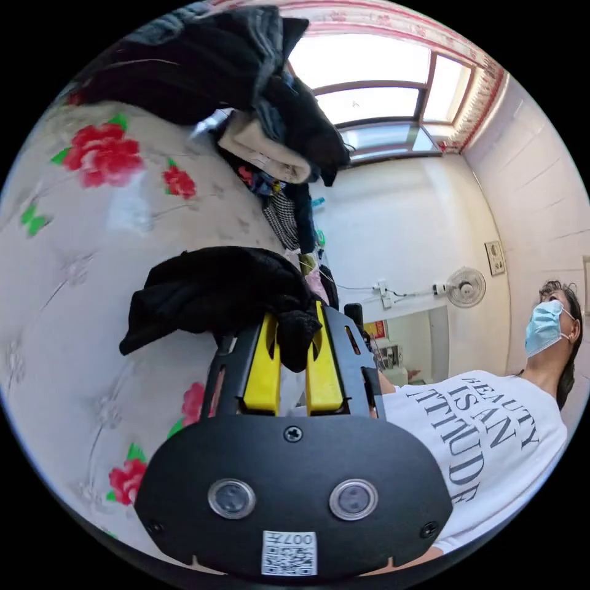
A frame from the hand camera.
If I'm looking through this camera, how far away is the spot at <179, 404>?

19.7 centimetres

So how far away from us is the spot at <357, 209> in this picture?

237.5 centimetres

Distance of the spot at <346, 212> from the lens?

244.2 centimetres

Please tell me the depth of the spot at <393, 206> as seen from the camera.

216.3 centimetres

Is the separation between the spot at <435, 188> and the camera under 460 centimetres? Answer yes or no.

yes

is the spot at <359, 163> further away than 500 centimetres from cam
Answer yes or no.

no

